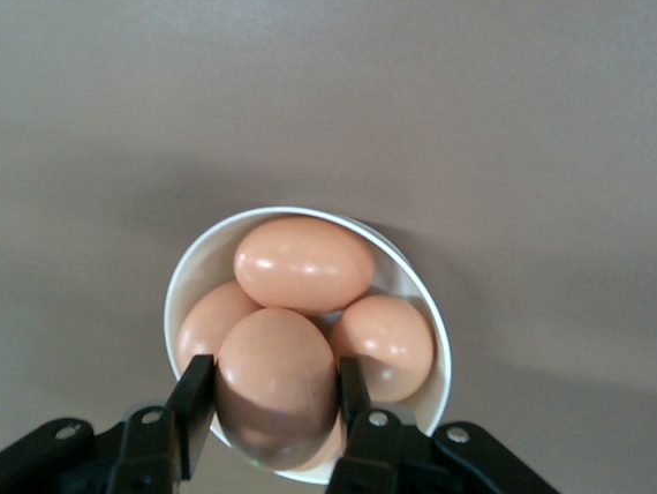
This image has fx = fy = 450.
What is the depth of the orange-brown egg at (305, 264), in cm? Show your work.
Actual size ~ 5.5 cm
Opposite edges: (237, 251), (371, 278)
Size in pixels = sqrt((371 - 237)**2 + (278 - 251)**2) = 137 px
Distance = focal length * actual size / size in pixels = 450 * 5.5 / 137 = 18.1 cm
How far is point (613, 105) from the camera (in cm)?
16.5
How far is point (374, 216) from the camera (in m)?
0.202
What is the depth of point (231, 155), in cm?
21.7
